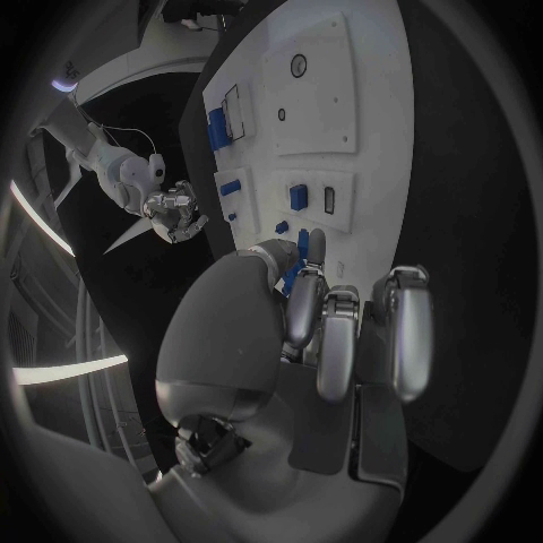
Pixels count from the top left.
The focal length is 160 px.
[request] Find the real distance, not the image one, between the surface at (186, 273) and the surface at (143, 229). [centimetres] Leave out the unit.
[reply] 53.0
[request] Nearer to camera: the surface at (387, 214), or the surface at (247, 203)?
[reply] surface at (387, 214)
[request] For this image, determine the depth of the surface at (143, 229). [centimetres] Leave out the unit.
[reply] 101.8
[request] Tell me the distance between the surface at (247, 203) and the surface at (257, 172). [centimetres] Leave out the unit.
[reply] 5.2
[request] Looking at this photo, what's the depth of the surface at (389, 215)? [centimetres] Leave out the unit.
[reply] 11.6
